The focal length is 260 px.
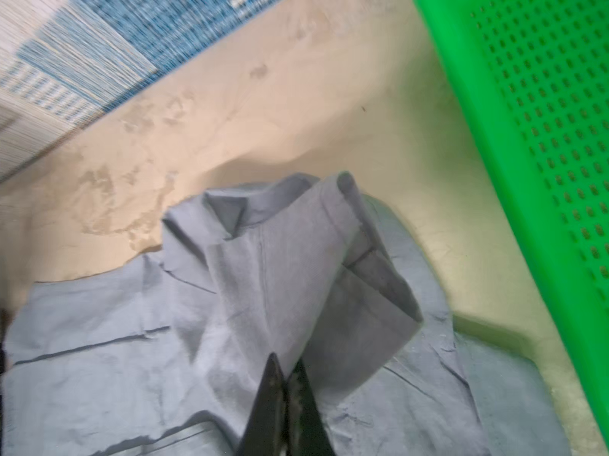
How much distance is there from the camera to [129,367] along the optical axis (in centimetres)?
29.0

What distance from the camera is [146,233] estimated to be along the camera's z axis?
1.027ft

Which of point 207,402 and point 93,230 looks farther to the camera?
point 93,230

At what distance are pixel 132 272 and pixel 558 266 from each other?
380 millimetres

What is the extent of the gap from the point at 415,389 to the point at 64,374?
17.33 inches

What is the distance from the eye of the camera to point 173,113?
326 millimetres

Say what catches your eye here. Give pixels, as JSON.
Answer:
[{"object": "collar", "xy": [278, 257]}, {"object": "green plastic mesh basket", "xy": [555, 158]}]

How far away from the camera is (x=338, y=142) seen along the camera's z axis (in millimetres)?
246

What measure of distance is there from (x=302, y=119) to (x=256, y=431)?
249 mm

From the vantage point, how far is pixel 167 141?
0.322 meters

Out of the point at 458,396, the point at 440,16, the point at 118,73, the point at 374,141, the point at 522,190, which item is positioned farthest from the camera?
the point at 118,73

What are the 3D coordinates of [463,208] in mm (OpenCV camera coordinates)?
(120, -14, 207)

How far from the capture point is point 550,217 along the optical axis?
0.370 ft

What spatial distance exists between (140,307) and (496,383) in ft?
1.139

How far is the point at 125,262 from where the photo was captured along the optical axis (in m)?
0.320

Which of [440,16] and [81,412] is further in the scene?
[81,412]

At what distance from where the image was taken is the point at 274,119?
27.2cm

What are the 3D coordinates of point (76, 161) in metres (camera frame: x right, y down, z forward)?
(-0.371, -0.102, 0.386)
